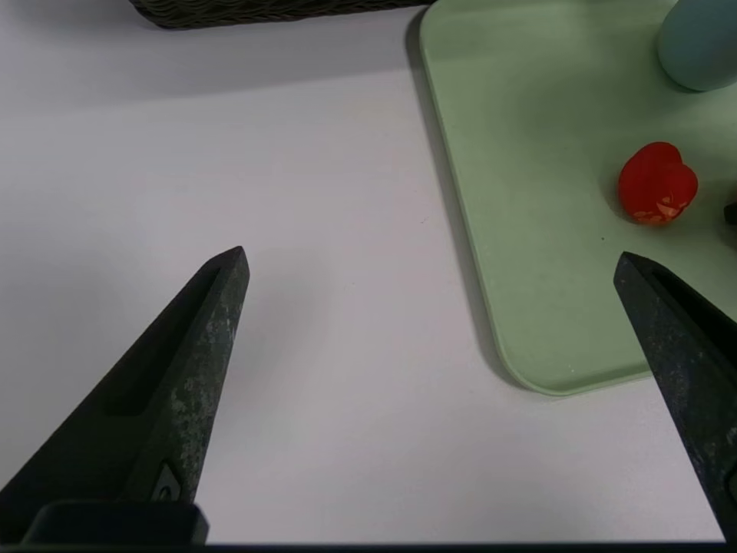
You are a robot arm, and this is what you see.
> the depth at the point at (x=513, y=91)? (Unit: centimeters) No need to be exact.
33 centimeters.
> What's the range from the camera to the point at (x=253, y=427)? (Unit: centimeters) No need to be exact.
27 centimeters.
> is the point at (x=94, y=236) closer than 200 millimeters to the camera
No.
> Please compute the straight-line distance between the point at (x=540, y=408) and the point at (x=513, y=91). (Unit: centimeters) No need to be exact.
21 centimeters.
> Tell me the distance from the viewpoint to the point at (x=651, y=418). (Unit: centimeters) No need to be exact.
28 centimeters.
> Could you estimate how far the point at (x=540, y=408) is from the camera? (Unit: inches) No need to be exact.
11 inches.
